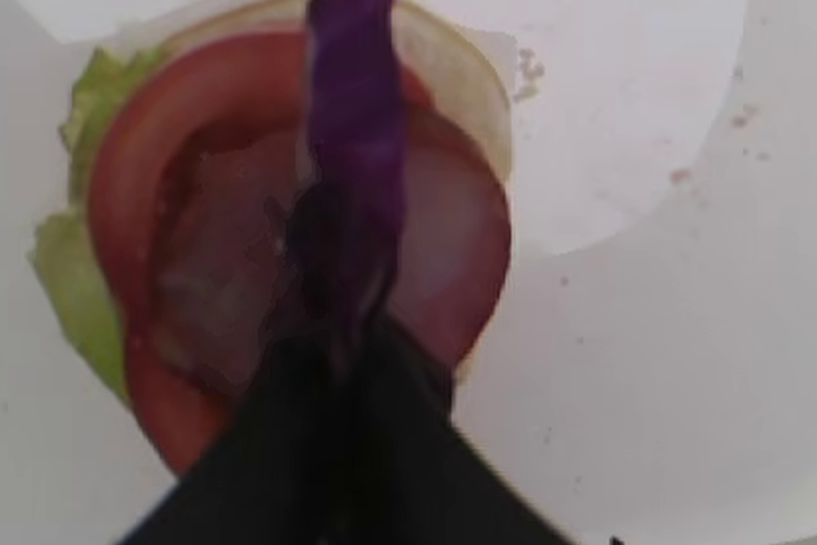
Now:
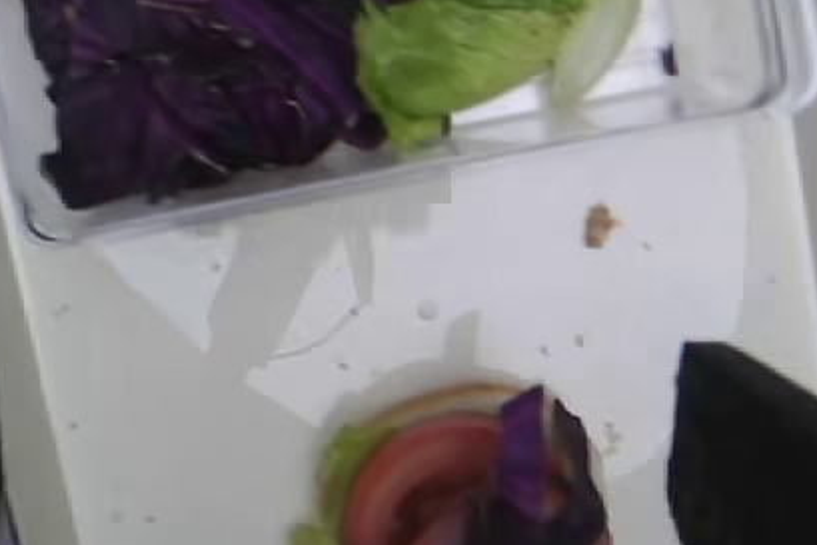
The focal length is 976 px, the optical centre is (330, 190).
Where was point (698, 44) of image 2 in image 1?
out of view
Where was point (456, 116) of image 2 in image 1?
out of view
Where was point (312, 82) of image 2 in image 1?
out of view
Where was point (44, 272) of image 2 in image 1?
out of view
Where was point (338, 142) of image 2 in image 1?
out of view
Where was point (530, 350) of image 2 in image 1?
out of view
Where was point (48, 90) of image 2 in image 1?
out of view
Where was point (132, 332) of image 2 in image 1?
out of view
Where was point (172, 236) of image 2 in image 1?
out of view
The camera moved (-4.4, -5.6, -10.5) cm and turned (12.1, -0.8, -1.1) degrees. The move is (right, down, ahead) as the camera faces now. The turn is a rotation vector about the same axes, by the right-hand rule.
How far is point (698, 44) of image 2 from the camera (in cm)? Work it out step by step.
Same point in image 1: out of view, so can't triangulate
Estimated depth ≈ 27.9 cm
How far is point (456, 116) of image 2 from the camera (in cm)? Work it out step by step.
Same point in image 1: out of view, so can't triangulate
Estimated depth ≈ 28.0 cm
